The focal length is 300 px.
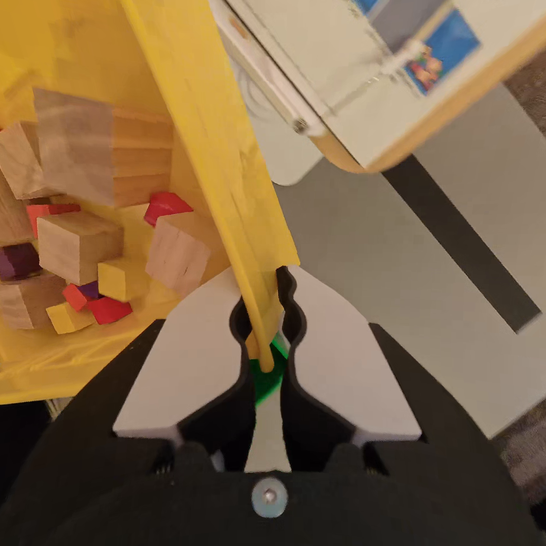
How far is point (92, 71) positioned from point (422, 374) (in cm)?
22.9

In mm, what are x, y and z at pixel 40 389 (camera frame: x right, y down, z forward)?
(-126, 64, 157)

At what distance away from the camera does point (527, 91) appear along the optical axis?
42.29 inches

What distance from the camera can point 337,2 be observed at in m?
0.219

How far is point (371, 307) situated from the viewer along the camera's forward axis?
1.510 feet

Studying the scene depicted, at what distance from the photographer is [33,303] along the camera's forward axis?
0.241 metres

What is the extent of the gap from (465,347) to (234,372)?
0.509 meters

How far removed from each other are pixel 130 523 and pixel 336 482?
1.31 inches

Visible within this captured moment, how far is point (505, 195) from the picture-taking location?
44.0cm

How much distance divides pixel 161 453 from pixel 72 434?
2.0 cm

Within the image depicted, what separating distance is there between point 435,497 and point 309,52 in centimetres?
28.2

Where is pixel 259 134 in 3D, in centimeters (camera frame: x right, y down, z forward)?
(-1.8, -18.8, 42.9)

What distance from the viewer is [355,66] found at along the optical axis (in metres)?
0.233

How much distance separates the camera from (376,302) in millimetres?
459

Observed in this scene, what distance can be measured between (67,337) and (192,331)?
0.229m

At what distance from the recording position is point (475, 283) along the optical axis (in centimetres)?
45.5

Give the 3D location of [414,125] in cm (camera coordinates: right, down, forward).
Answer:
(10.5, -10.9, 23.4)

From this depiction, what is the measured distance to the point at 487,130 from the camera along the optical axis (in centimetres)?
43.0
